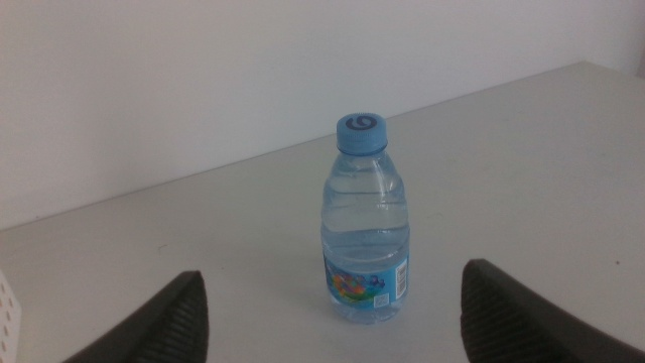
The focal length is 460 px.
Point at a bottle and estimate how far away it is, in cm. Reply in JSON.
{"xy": [368, 227], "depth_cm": 30.5}
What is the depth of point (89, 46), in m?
0.452
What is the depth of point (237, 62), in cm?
51.7
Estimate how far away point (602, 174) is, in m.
0.504
